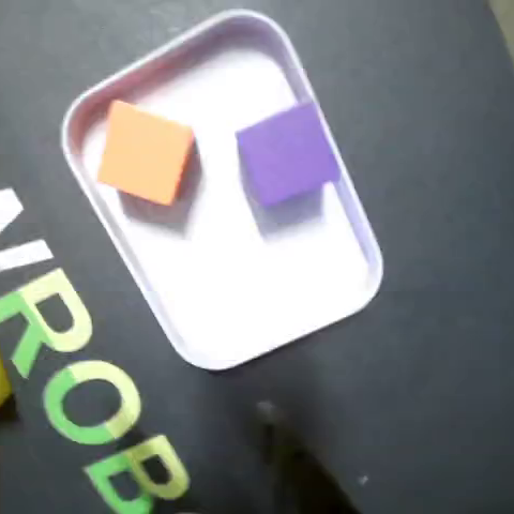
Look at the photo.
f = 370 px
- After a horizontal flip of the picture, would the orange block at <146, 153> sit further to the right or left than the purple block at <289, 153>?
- Right
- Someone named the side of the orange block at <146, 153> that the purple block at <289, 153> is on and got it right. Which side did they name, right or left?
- Right
